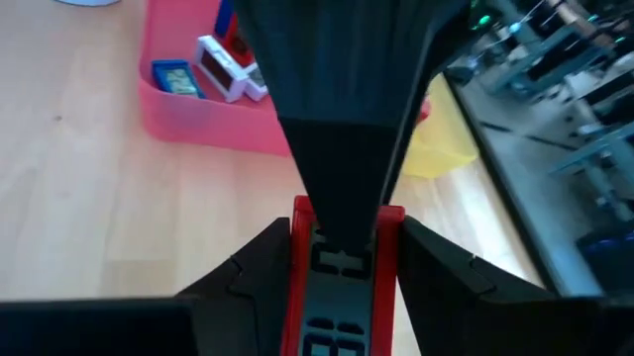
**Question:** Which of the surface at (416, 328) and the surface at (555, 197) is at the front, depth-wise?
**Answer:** The surface at (416, 328) is nearer.

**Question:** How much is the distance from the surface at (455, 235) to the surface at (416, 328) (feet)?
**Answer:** Straight line: 1.2 ft.

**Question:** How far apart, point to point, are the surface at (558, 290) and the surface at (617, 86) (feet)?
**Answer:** The distance is about 13.3 ft.

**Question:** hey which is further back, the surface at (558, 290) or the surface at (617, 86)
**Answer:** The surface at (617, 86), it's more distant.

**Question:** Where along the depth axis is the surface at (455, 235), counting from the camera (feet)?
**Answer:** Its depth is about 1.4 ft.

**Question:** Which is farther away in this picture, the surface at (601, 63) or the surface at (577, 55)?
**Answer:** The surface at (601, 63) is farther.

